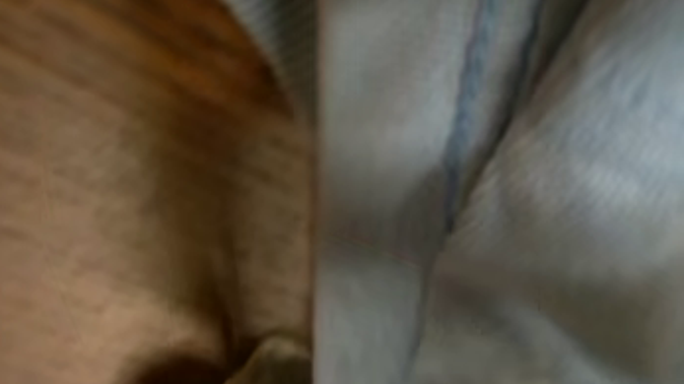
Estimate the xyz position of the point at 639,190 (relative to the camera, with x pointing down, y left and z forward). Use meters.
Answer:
(0.000, -0.041, 0.085)

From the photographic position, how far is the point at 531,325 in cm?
9.6

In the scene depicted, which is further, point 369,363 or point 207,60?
point 369,363

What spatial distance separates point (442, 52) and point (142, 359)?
6.6 cm

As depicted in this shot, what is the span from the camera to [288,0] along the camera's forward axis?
2.96 inches

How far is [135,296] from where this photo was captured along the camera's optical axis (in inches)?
3.81

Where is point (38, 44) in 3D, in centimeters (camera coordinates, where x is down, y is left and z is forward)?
(-1.7, 3.4, 7.7)

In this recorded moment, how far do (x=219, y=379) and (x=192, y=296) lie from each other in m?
0.018

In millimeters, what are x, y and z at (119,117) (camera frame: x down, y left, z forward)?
(-9, 27, 82)

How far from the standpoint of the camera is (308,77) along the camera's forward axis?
3.14 inches

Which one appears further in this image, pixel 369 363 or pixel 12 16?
pixel 369 363

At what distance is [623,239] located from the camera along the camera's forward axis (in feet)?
0.289

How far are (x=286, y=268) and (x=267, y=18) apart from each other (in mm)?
37

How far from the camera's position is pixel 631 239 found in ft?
0.289

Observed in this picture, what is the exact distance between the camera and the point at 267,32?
76 millimetres

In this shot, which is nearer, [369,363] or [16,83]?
[16,83]

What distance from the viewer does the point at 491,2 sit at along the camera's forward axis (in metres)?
0.076

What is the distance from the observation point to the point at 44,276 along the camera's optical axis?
9.5 cm

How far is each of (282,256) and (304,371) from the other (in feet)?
0.071

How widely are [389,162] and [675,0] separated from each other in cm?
4.1

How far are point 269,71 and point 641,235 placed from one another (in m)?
0.057
